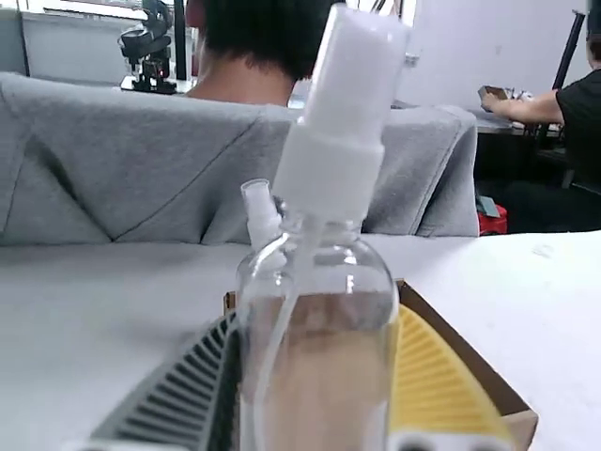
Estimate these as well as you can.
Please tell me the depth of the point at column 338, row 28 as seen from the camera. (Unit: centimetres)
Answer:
7.2 cm
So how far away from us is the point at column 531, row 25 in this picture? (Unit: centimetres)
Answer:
221.9 cm
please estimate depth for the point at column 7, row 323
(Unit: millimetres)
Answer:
333 mm
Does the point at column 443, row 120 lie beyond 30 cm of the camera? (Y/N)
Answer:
Y
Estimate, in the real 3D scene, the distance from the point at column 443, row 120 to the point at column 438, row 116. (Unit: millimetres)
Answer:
7 mm
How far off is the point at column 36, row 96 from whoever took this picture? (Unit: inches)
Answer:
11.5 in
